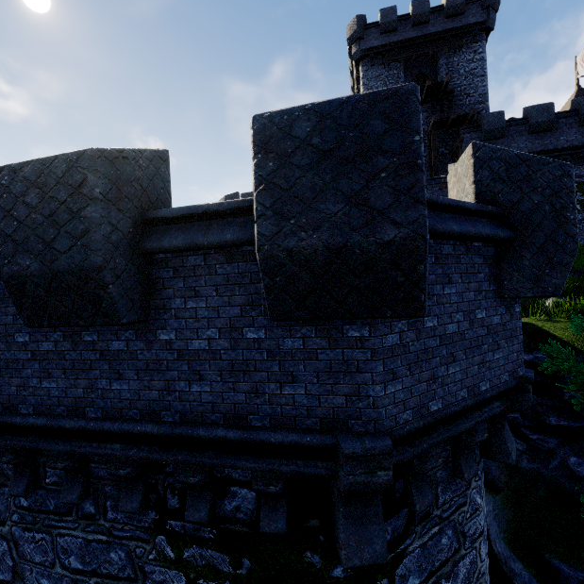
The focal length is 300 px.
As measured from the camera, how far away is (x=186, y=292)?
3.51 m

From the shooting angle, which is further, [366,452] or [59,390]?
[59,390]

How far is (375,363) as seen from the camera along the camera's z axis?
303cm

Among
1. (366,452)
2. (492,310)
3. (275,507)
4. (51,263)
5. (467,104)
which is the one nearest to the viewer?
(366,452)

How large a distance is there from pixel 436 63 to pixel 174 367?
108 feet

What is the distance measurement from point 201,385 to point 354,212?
2.55 meters

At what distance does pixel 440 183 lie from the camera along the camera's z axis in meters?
20.3

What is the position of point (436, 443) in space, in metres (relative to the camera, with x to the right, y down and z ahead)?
(1.74, 1.84, 3.65)

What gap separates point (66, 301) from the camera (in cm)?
324

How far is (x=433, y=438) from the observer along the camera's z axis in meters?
3.64

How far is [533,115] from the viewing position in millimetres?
20832

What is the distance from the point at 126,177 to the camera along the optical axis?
11.0 feet

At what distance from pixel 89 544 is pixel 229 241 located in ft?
16.4

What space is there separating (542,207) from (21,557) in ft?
30.8

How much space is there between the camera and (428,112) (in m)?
25.0

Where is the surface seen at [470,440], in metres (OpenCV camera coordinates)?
(2.47, 2.05, 4.18)

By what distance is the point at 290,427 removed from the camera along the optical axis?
3250 mm

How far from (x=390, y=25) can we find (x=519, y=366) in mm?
31241

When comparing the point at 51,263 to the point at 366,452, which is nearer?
the point at 366,452

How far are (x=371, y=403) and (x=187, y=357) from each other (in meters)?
2.10

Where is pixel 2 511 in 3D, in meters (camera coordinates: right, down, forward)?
(-4.63, 3.51, 4.88)

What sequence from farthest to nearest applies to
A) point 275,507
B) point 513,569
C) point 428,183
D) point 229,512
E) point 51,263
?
point 428,183 > point 513,569 > point 229,512 > point 275,507 > point 51,263

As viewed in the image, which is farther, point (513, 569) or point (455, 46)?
point (455, 46)
